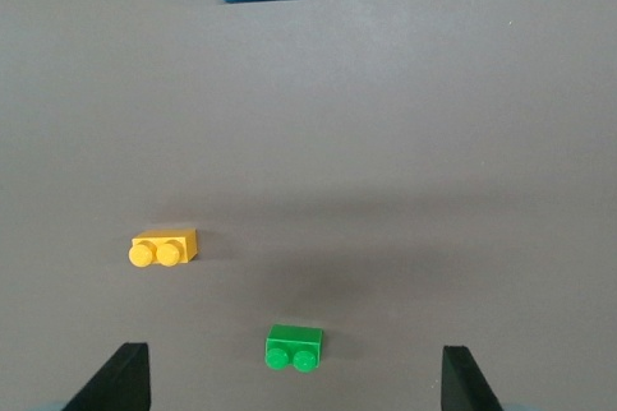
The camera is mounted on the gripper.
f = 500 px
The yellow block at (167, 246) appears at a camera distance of 54.9 centimetres.
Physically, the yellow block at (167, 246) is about 7.1 centimetres in length.
